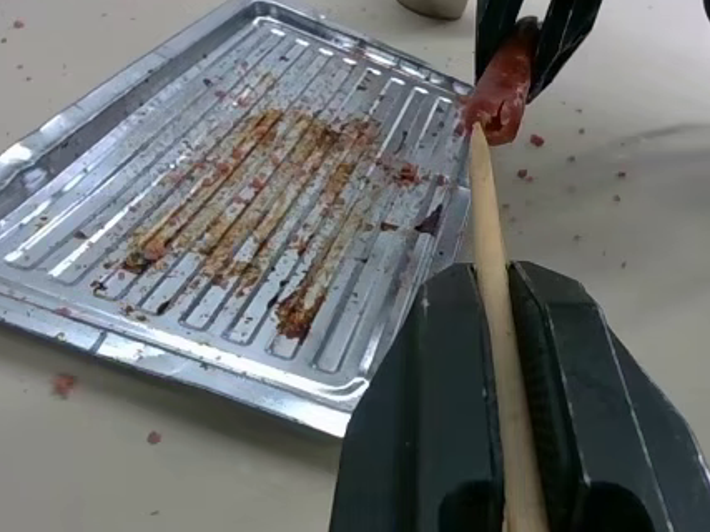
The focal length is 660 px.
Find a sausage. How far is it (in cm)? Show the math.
Pixel: (496, 105)
Endpoints: (485, 73), (530, 86)
Apparent size = sqrt((530 - 485)^2 + (86 - 73)^2) = 47 px
Physical size ≈ 1.5 cm
Depth = focal length * physical size / apparent size = 660 * 1.5 / 47 = 21.1 cm
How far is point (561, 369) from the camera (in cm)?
7.0
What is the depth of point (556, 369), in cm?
7.0
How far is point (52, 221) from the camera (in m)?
0.195
